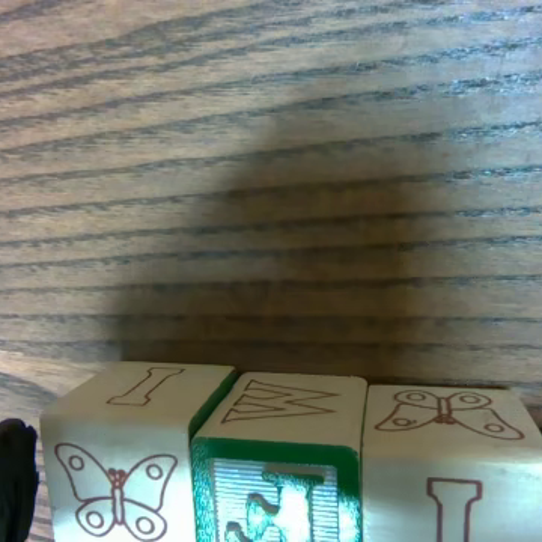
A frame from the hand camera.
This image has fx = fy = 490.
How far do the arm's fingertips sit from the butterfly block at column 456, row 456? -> The Euclidean distance from the gripper fingertips to the butterfly block at column 456, row 456 is 3.3 cm.
